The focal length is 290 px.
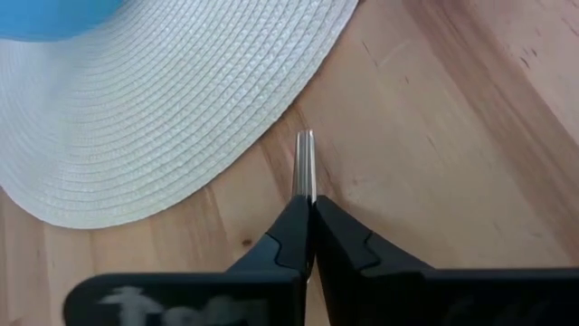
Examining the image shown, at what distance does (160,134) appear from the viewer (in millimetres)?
159

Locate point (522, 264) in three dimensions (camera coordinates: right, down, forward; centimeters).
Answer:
(7.3, 3.3, 9.1)

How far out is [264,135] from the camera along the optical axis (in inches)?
5.32

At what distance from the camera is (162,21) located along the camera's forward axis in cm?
17.3

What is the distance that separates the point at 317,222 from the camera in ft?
0.297

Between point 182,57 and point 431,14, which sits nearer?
point 431,14

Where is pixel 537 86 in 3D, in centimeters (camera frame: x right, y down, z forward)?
(8.3, -2.4, 9.6)

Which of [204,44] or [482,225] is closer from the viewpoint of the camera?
[482,225]

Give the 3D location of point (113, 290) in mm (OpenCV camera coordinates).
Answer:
(-20, 15, 33)

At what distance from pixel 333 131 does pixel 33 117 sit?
22.4cm

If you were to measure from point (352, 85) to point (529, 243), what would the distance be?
8.1 cm

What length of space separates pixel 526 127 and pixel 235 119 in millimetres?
113

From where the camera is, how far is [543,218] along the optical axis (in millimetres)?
90

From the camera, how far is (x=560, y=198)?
0.090 m

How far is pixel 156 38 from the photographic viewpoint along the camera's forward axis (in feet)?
0.566

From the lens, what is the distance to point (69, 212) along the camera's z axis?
7.09 inches

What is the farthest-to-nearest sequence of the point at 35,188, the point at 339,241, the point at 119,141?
the point at 35,188 > the point at 119,141 > the point at 339,241

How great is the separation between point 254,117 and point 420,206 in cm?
7.9

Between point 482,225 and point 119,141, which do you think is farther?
point 119,141

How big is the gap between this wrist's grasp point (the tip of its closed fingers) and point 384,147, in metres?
0.036

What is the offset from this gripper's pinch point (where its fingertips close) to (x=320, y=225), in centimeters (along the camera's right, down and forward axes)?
(-0.1, 0.1, -2.1)

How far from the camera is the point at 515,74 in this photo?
99mm

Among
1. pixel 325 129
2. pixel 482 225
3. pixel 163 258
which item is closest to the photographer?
pixel 482 225

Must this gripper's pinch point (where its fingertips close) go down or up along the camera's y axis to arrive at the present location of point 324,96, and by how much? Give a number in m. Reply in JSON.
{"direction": "up", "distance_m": 0.046}

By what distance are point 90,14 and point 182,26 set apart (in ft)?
0.200

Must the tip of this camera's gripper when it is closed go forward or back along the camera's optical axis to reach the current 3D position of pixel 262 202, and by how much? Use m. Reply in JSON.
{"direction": "forward", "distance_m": 0.021}

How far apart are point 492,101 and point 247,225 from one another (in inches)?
4.18
